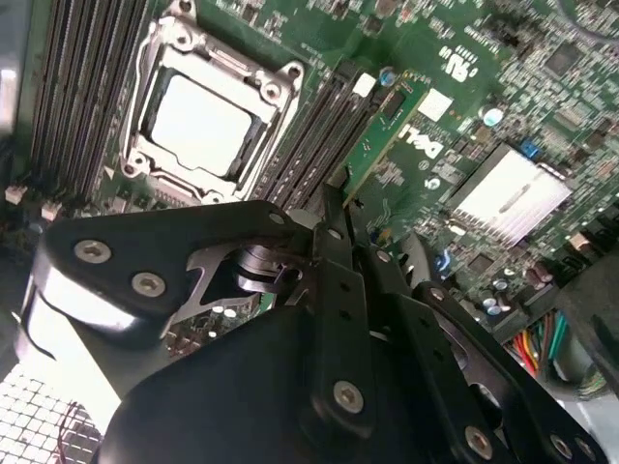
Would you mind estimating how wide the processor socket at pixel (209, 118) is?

Approximately 8 centimeters.

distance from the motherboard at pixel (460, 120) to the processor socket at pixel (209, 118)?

~13 centimeters

